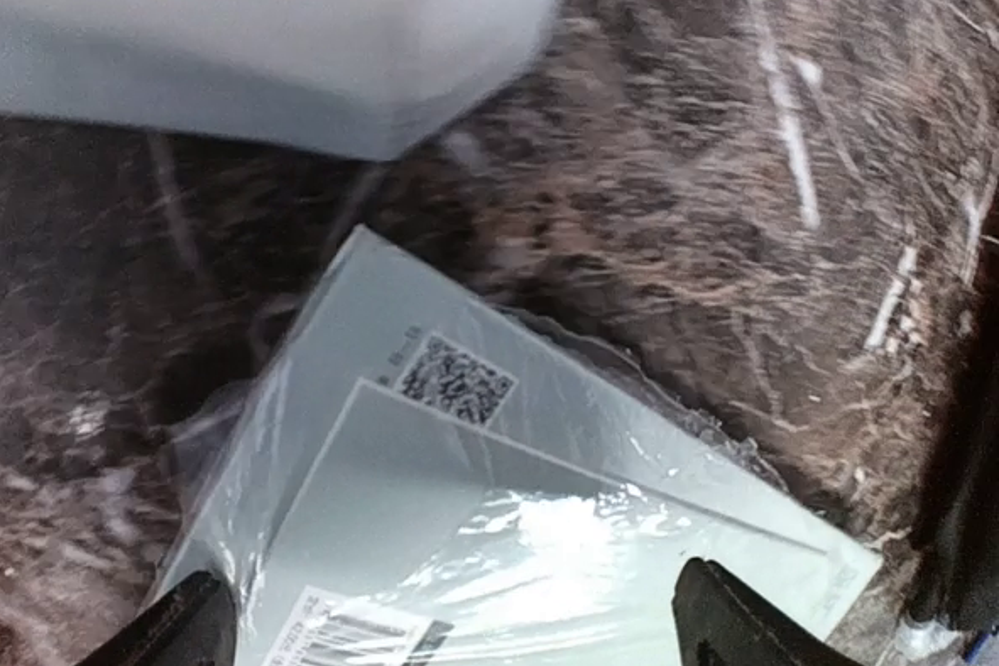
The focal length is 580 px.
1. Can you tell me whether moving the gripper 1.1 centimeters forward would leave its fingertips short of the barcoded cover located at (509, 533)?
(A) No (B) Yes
B
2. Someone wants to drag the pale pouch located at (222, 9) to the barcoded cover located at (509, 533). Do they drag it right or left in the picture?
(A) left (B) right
B
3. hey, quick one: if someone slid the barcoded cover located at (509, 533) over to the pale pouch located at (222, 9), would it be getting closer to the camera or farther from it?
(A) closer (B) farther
A
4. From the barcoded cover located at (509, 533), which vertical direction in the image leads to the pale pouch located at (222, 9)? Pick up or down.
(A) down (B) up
B
